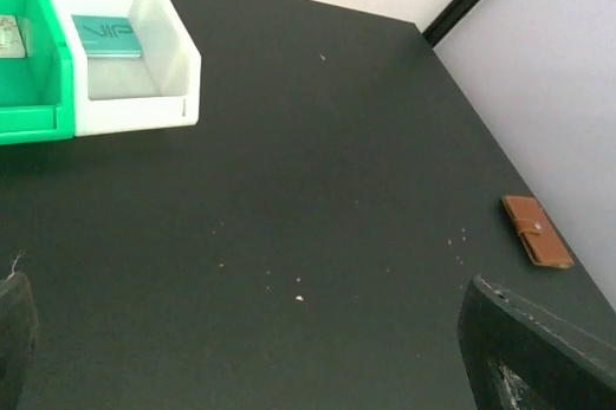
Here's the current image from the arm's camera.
Prompt: As a diptych made by cutting this image in two, which panel shows the part of the adjoining white plastic bin at pixel (172,78), left or right?
Response: left

Prompt: To shove the green plastic bin at pixel (44,114) toward the middle of the image, which side of it do you press on, right or left?
Response: left

Prompt: For someone behind the camera facing the same way, is the adjoining white plastic bin at pixel (172,78) on their left-hand side?
Response: yes

